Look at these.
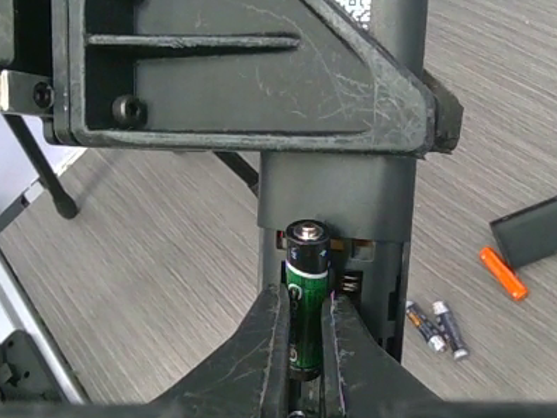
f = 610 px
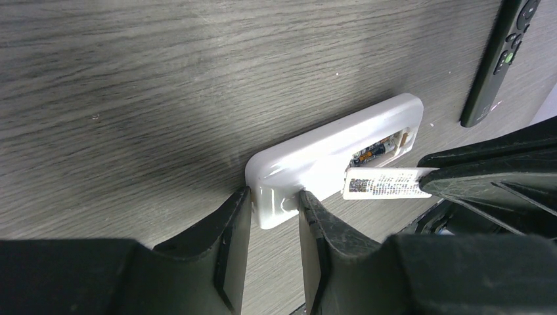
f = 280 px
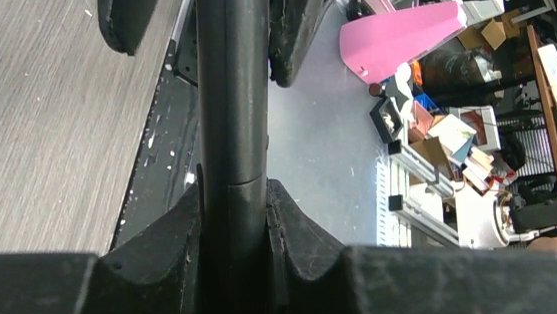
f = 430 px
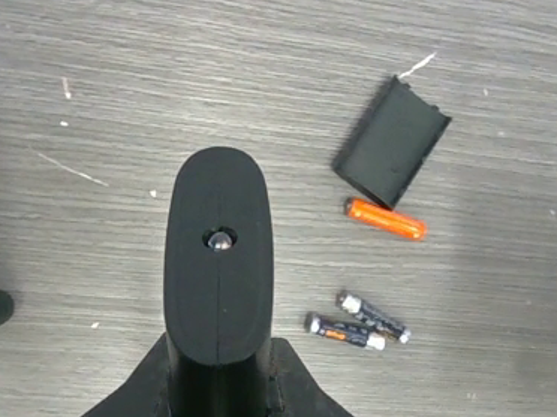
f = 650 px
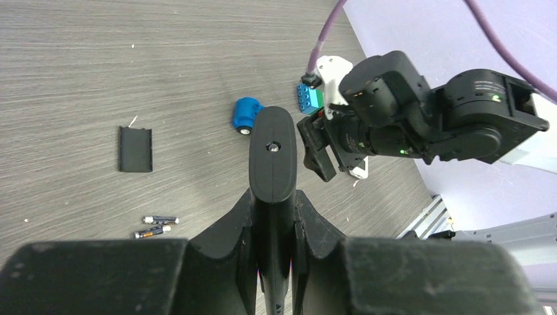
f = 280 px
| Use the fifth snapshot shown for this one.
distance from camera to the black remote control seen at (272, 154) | 3.4 in. |
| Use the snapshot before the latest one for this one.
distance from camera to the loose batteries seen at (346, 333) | 13.3 in. |
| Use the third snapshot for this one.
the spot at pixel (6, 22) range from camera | 13.9 in. |
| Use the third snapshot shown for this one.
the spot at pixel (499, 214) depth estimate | 38.1 in. |
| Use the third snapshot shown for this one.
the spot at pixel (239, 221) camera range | 3.4 in. |
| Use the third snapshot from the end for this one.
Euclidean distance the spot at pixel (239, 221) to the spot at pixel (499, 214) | 39.7 in. |
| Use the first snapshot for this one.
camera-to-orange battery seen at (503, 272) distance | 15.7 in. |
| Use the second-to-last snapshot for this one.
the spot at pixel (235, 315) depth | 3.3 in. |
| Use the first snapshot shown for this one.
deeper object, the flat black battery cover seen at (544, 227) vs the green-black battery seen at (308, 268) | The flat black battery cover. |
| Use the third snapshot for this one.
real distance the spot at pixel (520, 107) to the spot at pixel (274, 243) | 163.2 in. |
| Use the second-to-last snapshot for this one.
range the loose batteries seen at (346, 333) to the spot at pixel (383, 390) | 1.7 in. |
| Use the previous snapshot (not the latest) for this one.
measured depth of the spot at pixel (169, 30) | 13.2 in. |
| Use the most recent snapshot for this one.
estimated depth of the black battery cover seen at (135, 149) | 14.7 in. |
